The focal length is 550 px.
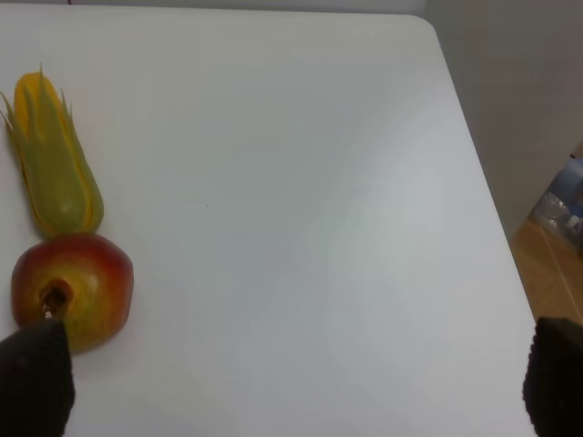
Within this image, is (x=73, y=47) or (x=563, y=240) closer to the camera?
(x=73, y=47)

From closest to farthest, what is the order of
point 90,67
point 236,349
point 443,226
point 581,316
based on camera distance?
point 236,349, point 443,226, point 90,67, point 581,316

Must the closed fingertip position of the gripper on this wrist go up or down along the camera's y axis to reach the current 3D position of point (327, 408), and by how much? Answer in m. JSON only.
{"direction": "down", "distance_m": 0.093}

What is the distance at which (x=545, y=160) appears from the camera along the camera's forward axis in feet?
3.16

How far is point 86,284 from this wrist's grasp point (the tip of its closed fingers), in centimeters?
25.1

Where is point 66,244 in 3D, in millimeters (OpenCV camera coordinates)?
(-141, 14, 350)

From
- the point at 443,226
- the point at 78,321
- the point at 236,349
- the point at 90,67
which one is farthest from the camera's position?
the point at 90,67

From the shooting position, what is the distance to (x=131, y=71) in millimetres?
572

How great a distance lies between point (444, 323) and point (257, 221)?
16.8 cm

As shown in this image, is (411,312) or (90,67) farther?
(90,67)

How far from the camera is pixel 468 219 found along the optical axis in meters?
0.46

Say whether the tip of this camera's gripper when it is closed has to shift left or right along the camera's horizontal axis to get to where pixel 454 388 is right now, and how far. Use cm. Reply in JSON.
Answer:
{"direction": "right", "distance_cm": 10.7}

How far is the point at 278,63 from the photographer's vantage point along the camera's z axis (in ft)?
1.92

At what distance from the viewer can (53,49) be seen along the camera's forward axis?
590 millimetres

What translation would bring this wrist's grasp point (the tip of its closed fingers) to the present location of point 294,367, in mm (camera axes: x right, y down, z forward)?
(-1, 70, 262)

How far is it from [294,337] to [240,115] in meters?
0.24

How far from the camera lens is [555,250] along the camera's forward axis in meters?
1.58

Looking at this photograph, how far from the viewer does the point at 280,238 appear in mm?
449

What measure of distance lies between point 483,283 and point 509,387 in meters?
0.08

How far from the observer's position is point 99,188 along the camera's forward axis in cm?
47.0

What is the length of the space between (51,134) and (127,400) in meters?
0.22

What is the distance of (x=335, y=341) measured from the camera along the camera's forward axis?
39.5 cm

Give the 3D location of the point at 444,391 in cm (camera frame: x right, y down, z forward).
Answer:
(10.5, 11.5, 37.5)

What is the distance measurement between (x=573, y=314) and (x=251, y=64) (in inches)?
49.57

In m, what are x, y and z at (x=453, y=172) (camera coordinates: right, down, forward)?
(0.148, -0.045, 0.496)

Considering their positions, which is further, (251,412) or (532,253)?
(532,253)

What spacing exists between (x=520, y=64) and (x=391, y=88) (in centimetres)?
30.2
